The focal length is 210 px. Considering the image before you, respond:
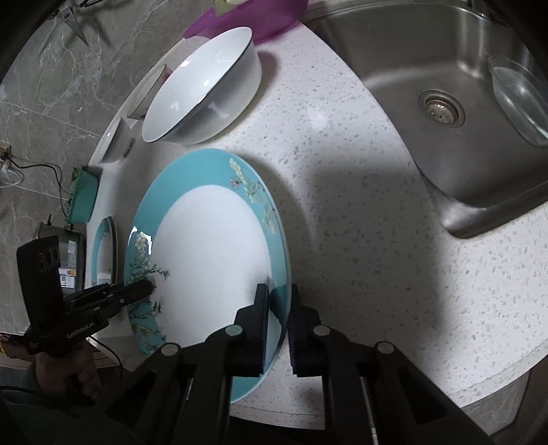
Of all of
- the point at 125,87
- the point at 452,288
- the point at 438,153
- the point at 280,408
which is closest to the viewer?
the point at 452,288

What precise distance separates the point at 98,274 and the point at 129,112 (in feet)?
1.103

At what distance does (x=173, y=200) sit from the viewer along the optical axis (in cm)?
19.0

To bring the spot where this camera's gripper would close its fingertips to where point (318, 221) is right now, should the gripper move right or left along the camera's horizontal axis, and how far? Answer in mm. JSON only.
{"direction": "right", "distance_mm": 25}

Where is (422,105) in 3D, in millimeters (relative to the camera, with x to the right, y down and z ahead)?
(293, -260, 279)

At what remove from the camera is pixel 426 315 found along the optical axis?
86 millimetres

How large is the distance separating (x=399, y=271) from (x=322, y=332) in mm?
57

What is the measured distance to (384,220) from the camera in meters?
0.107

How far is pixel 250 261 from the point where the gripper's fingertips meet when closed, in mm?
29

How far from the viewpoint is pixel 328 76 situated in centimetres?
13.8

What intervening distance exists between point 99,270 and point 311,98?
484 millimetres

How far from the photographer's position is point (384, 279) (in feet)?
0.333

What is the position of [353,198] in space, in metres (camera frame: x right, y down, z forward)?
(0.047, -0.022, 0.117)

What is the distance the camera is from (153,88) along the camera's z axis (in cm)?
21.2

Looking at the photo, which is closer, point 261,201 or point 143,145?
point 261,201

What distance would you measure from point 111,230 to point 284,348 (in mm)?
320

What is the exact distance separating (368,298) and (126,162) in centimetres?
47.6

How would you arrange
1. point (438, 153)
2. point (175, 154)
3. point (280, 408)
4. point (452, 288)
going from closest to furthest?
point (452, 288)
point (280, 408)
point (175, 154)
point (438, 153)

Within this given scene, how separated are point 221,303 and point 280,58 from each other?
0.255 metres

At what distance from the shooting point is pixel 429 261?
9.0 cm

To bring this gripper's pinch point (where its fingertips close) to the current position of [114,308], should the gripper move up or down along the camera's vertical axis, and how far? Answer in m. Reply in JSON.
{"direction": "down", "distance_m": 0.026}

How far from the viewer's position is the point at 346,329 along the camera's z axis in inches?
4.20

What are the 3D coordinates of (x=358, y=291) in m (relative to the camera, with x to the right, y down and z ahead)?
(0.046, 0.031, 0.108)

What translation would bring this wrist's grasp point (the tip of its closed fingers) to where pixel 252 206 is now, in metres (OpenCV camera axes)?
(-0.016, -0.057, 0.014)

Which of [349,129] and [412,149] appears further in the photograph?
[412,149]

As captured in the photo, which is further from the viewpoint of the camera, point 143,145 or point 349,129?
point 143,145

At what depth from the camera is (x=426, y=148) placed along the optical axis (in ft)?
0.899
